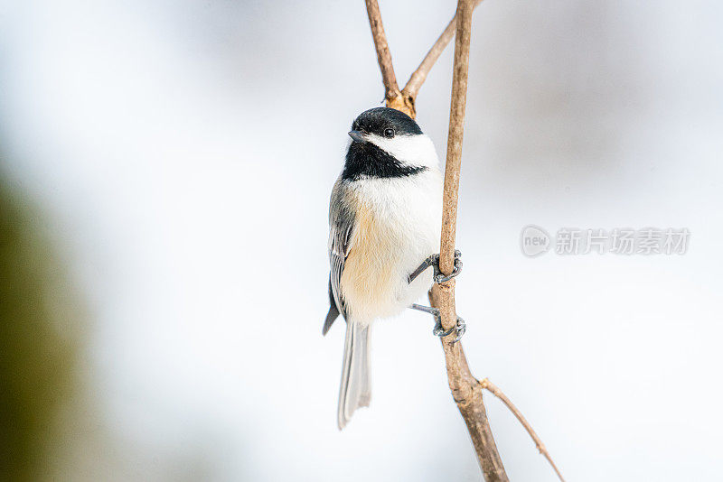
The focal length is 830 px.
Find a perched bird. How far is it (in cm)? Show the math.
Position in the image: (382, 237)
Edge pixels: (342, 427), (399, 113)
Apparent span = √((399 - 342)² + (427 - 113)²) = 319 px
Physical span ≈ 11.8 cm
Depth = focal length × physical span / apparent span = 830 × 11.8 / 319 = 30.7 cm
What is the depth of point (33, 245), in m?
0.389
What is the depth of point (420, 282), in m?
0.313
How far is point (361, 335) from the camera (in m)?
0.344
